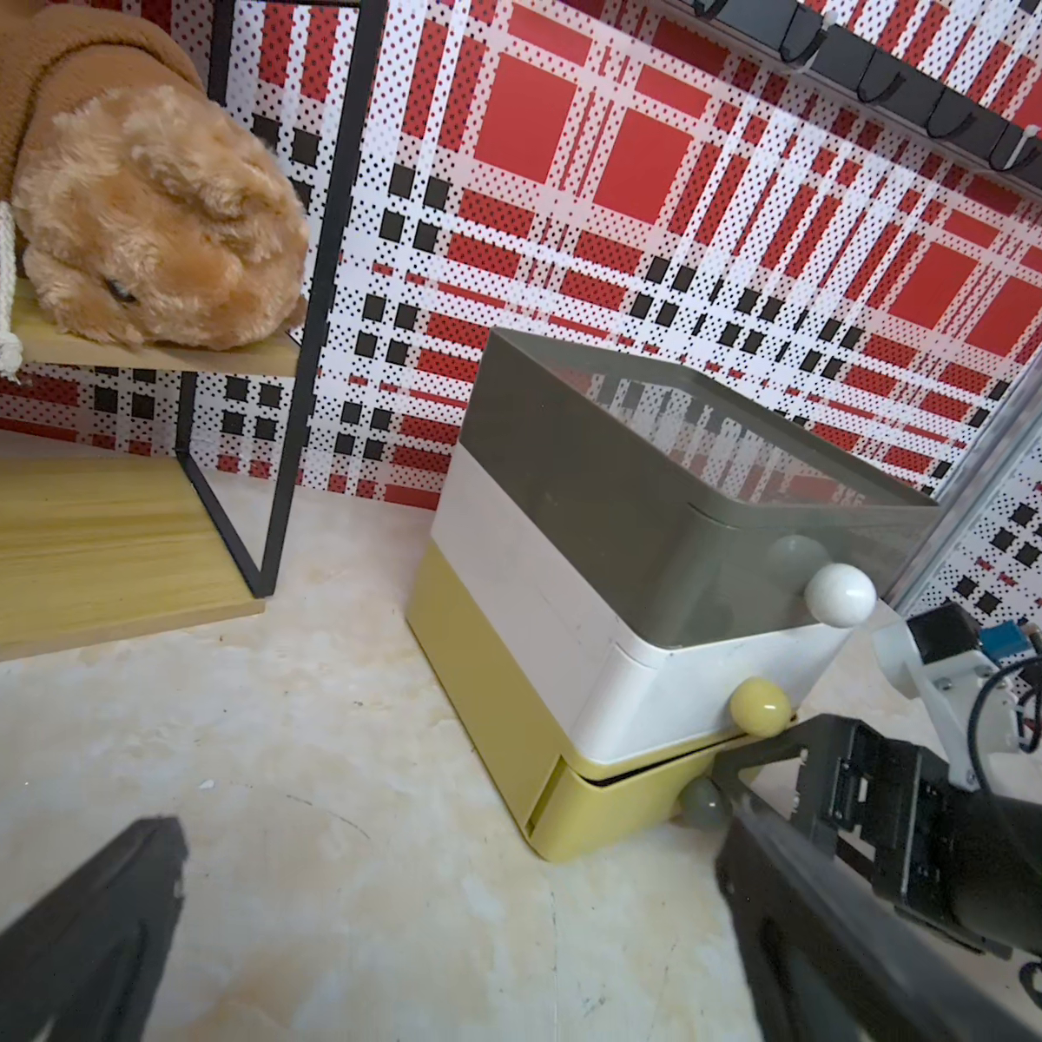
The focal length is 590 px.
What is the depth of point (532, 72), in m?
0.462
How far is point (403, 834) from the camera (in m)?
0.310
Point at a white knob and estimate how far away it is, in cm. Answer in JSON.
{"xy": [838, 591], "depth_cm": 26.8}
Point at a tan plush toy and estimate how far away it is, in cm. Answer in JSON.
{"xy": [22, 102], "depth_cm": 22.8}
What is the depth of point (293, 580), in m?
0.454
